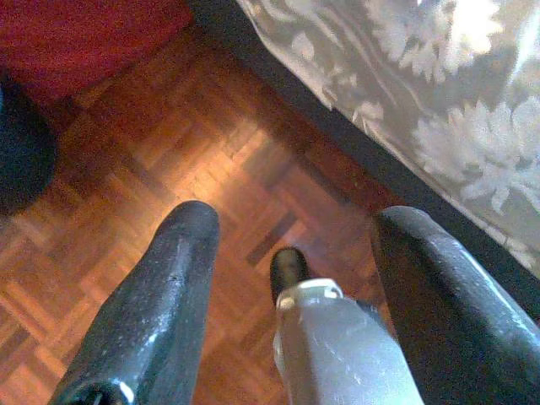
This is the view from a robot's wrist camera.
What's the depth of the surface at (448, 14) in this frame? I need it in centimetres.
26.1 centimetres
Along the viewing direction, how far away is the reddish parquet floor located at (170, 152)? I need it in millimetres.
650 millimetres
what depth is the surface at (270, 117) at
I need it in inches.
26.0 inches
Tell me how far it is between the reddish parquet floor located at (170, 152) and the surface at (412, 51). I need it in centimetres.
47.8 centimetres
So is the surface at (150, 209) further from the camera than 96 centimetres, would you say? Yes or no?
no
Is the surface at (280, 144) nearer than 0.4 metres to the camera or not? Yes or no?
no
